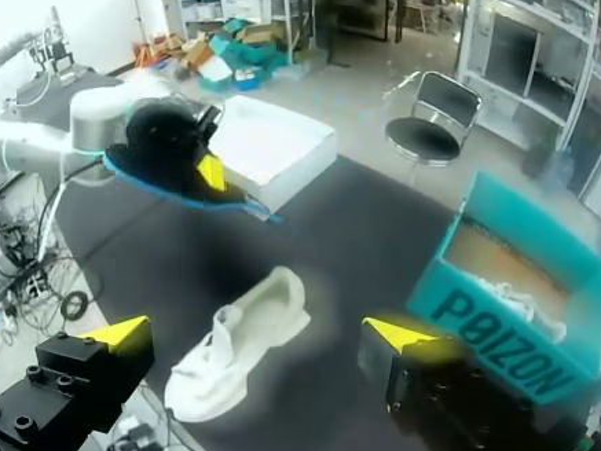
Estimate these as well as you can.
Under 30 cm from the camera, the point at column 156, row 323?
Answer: no
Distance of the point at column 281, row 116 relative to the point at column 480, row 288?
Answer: It's about 63.1 cm.
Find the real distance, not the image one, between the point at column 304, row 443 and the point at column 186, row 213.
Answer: About 54.5 cm.
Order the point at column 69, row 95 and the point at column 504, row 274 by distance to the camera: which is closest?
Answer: the point at column 504, row 274
